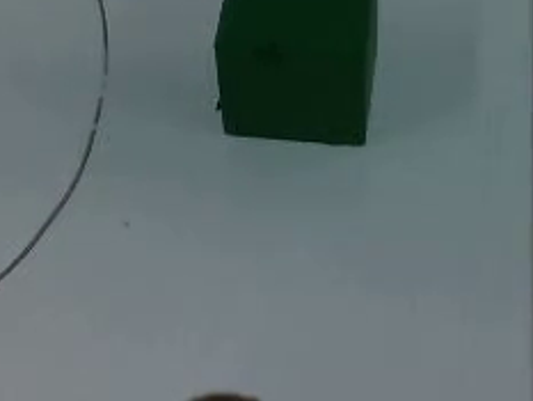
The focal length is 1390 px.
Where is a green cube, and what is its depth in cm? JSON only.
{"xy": [296, 42], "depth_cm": 44.9}
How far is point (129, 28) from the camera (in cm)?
52.8
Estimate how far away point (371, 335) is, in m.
0.434
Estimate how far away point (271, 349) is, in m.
0.433
